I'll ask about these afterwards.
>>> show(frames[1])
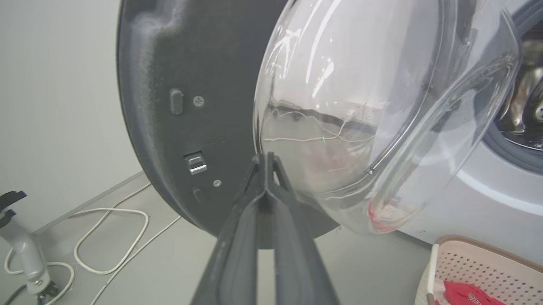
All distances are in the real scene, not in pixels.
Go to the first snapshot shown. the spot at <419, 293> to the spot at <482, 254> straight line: 166 millimetres.
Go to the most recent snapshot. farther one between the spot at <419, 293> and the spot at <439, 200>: The spot at <439, 200>.
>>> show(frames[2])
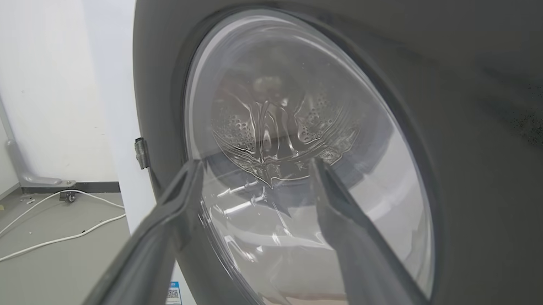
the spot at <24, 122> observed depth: 976 millimetres.
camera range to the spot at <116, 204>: 1040 millimetres.
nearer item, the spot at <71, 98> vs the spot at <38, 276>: The spot at <38, 276>.
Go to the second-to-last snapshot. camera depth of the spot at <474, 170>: 423 millimetres.
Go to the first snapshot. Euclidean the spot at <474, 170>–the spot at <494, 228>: 147 millimetres.
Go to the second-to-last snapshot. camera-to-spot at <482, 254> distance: 421 millimetres.
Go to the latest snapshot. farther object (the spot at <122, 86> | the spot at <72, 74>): The spot at <72, 74>.
